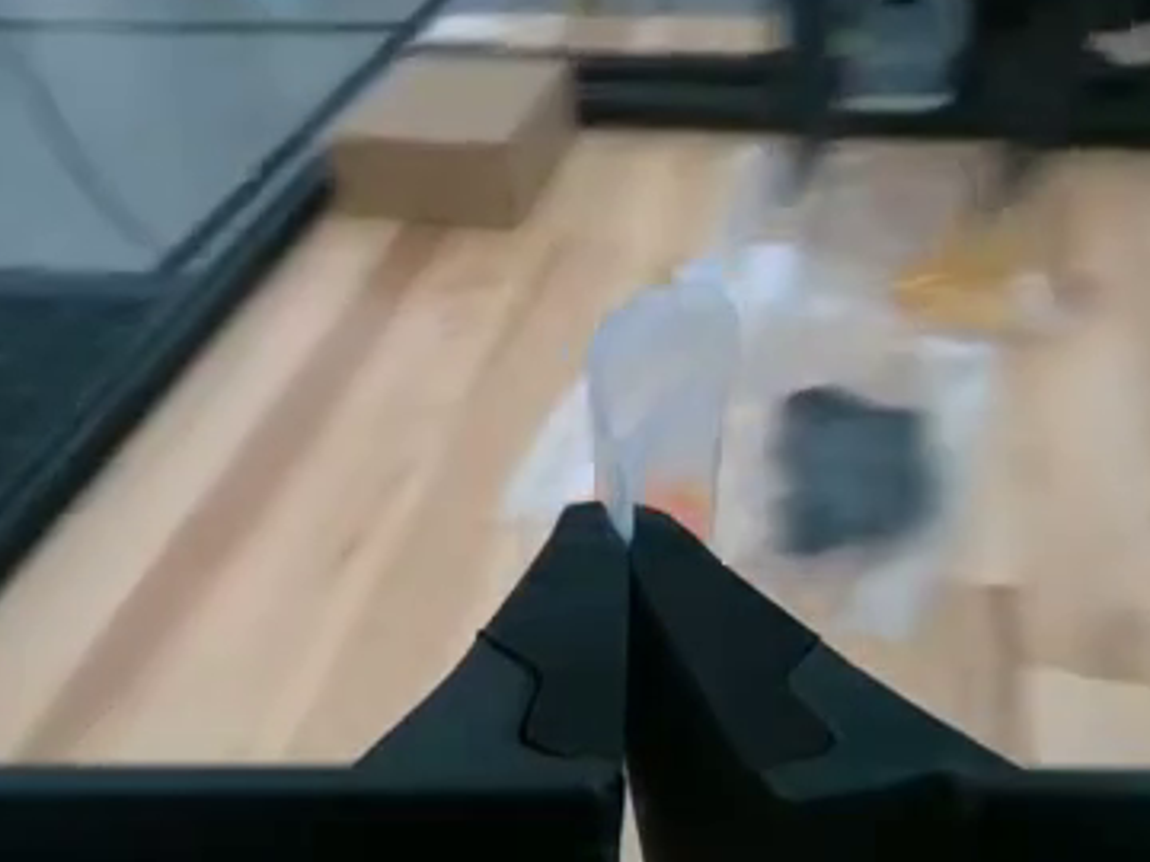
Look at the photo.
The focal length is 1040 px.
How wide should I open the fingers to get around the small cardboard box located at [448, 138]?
13.6 cm

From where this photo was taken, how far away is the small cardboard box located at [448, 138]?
54.0 cm

